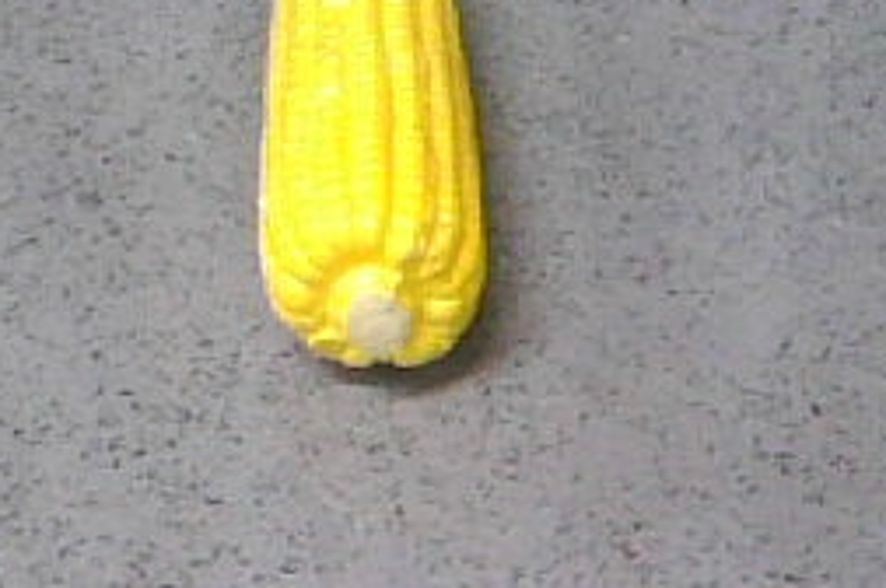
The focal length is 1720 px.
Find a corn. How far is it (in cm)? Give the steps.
Position in the image: (372, 232)
Endpoints: (267, 113), (474, 113)
Size in the image = 474 - 267 = 207 px
Actual size ≈ 4.7 cm
Depth = focal length × actual size / size in the image = 1720 × 4.7 / 207 = 39.1 cm
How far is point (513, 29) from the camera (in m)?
0.477
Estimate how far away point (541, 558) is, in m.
0.359
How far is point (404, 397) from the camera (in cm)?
38.8
